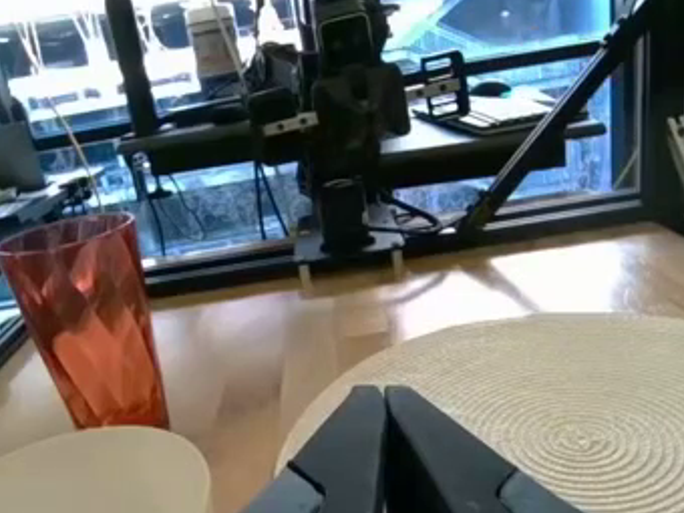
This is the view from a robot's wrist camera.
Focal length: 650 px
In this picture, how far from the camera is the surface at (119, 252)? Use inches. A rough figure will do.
I'd say 17 in.
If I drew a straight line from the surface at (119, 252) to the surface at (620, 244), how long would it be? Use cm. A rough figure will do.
My estimate is 52 cm.
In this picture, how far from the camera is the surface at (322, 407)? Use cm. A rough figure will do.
Roughly 47 cm from the viewpoint.
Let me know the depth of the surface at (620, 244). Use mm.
Approximately 705 mm.
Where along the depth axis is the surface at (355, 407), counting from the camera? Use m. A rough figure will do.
I'd estimate 0.09 m.
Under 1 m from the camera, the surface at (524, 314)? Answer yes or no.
yes
